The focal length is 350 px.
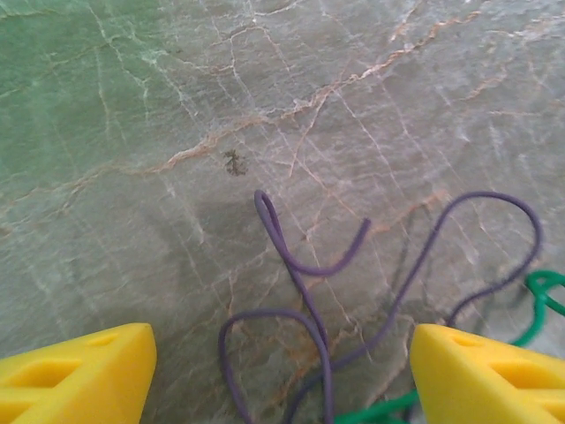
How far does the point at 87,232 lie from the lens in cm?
9.8

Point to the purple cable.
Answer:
[280, 243]

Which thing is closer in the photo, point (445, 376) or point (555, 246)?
point (445, 376)

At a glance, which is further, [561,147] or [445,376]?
[561,147]

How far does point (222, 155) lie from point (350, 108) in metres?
0.045

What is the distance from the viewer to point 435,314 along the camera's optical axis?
0.115 m

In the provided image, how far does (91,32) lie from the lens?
4.05 inches

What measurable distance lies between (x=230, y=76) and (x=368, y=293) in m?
0.082

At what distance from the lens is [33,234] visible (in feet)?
0.315

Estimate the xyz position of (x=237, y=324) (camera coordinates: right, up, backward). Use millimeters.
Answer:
(-12, -33, -103)

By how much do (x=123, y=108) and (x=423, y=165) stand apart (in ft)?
0.322

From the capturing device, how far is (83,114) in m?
0.101

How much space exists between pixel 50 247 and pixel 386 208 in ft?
0.333

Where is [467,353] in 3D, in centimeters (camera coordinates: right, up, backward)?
(4.0, -3.0, -7.3)

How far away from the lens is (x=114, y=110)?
4.03 inches

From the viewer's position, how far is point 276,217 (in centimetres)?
10.8

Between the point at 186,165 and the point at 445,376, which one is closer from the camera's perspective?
the point at 445,376

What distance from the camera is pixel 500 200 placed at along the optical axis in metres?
0.122
